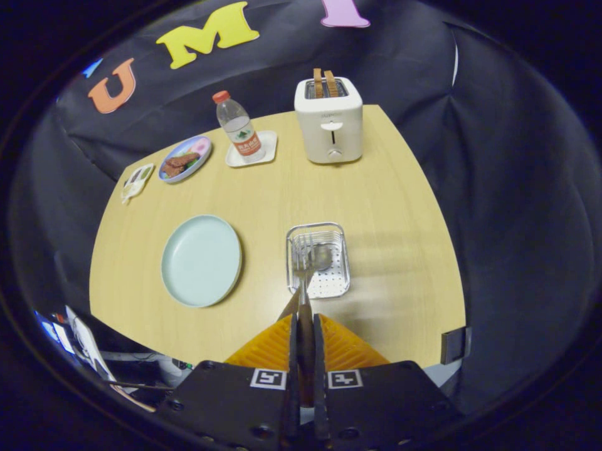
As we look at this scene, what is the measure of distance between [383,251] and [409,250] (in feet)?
0.16

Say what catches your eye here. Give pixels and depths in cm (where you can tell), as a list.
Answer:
- pale blue plate (201,259): 37.5 cm
- wire cutlery holder (335,285)
- water bottle (239,128)
- metal fork (301,258)
- white toaster (329,123): 31.0 cm
- table (392,207): 36.0 cm

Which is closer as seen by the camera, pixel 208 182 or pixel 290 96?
pixel 208 182

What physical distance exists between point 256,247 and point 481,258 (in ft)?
2.89

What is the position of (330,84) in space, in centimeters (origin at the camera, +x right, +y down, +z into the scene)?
(5.3, -31.7, 29.7)

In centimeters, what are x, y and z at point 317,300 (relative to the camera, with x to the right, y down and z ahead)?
(2.6, 13.9, 30.3)

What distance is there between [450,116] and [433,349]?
88.8 centimetres

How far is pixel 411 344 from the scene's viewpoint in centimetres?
23.0

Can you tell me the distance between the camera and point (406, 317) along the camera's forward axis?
0.26 meters

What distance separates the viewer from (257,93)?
57.4cm

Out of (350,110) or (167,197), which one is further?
(167,197)

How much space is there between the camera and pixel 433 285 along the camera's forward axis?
0.27 m

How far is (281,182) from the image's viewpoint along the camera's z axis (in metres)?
0.44

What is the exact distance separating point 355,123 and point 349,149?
0.234 ft

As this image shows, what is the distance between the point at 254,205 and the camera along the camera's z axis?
1.379 ft

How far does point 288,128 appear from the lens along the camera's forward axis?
532mm

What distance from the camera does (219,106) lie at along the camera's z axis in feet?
1.01

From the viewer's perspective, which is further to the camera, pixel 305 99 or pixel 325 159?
pixel 325 159
